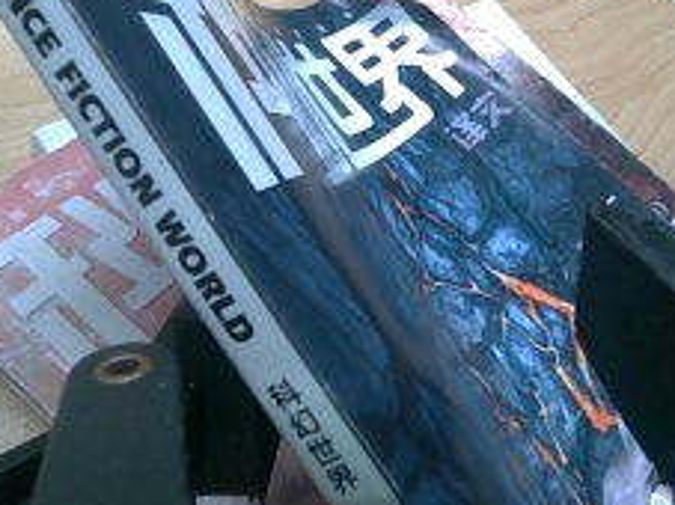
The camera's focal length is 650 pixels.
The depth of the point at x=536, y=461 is 0.146 m.
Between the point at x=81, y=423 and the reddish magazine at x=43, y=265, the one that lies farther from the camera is the reddish magazine at x=43, y=265.
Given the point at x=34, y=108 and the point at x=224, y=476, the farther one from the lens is the point at x=34, y=108.
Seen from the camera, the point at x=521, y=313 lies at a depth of 0.165 m.
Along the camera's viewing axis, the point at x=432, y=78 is 0.196 m out.
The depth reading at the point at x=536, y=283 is 0.171 m.
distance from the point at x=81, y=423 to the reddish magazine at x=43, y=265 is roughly 0.090 m
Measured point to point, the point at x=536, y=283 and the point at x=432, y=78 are 0.071 m apart.
